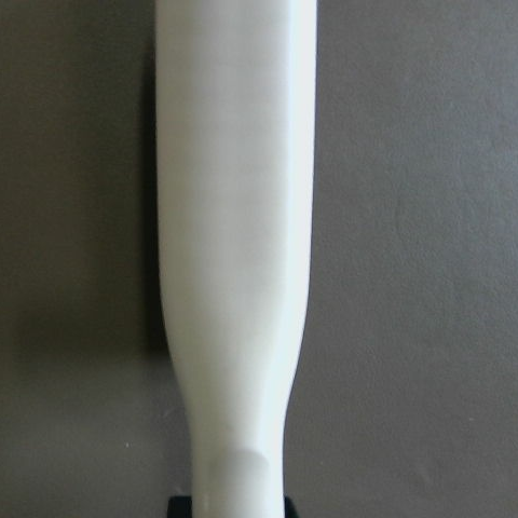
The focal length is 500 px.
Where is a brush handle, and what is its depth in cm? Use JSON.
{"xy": [235, 59], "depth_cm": 13.0}
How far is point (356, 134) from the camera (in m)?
0.178
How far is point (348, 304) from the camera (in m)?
0.182
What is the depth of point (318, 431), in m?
0.185
